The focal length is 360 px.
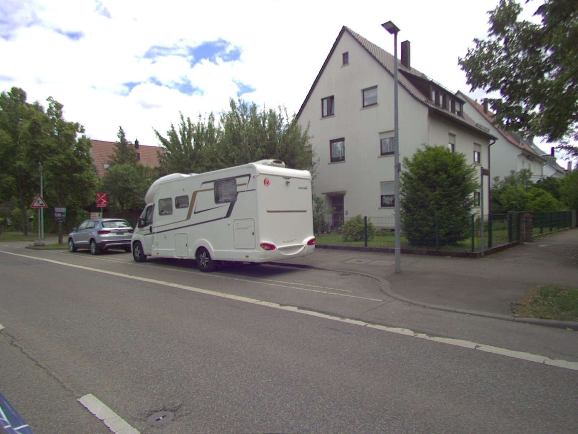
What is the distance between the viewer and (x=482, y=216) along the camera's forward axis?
418 inches

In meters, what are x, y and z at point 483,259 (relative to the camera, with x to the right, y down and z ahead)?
(5.43, 1.15, 10.28)

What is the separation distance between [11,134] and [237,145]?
24.0 m

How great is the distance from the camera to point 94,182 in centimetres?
2047

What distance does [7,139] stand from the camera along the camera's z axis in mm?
27557

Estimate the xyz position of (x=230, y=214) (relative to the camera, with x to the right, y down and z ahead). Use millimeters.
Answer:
(-1527, -68, 9326)

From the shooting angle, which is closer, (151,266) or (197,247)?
(197,247)

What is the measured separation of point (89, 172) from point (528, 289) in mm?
22528

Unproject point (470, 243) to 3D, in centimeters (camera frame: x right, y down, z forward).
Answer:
(628, 90, 1272)

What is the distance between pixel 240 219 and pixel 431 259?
5.69 m

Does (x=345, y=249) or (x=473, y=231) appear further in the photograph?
(x=345, y=249)

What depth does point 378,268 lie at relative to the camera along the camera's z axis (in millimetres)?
9735

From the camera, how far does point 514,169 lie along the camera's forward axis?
32342 mm

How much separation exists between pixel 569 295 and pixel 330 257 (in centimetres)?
679

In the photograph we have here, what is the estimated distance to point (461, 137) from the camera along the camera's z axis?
22.1m

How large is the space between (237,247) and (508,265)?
270 inches

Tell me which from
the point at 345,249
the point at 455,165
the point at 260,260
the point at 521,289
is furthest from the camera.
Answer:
the point at 345,249

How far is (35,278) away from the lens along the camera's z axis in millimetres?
9490

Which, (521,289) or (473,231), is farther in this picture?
(473,231)

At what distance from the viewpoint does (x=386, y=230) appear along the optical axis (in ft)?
60.4

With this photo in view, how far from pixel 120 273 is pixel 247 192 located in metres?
4.45

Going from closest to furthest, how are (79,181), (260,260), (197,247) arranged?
(260,260), (197,247), (79,181)

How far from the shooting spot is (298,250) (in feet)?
32.1
